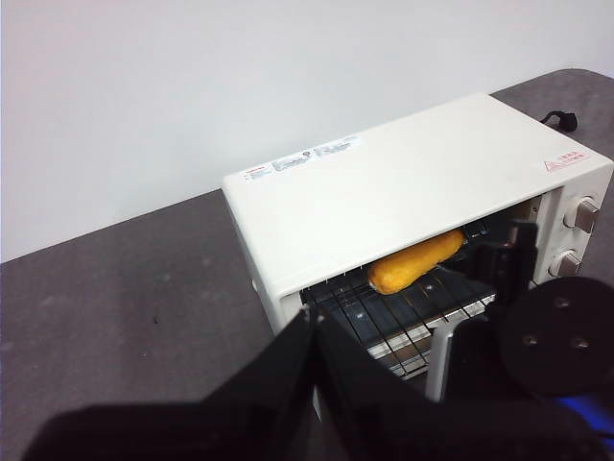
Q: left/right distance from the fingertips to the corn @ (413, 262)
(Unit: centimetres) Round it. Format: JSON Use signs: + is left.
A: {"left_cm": -9}
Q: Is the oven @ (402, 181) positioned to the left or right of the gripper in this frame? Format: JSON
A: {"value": "right"}
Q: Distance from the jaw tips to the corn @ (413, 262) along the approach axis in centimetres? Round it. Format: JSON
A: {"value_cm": 27}
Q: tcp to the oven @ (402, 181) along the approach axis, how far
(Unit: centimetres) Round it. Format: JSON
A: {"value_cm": 33}
